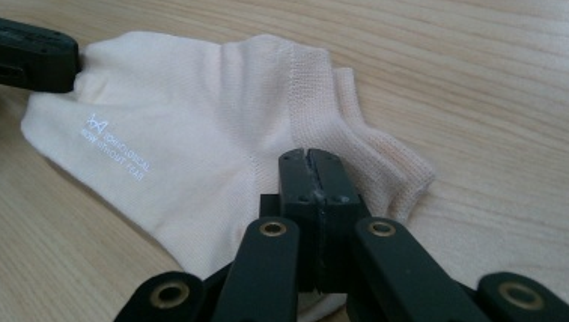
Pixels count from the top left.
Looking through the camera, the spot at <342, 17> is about 154 millimeters away.
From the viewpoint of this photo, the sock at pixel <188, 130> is 124 millimeters away.
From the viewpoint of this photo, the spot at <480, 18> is 132 millimeters away.
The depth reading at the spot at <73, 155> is 145 millimeters.
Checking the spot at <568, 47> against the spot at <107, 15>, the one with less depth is the spot at <568, 47>.
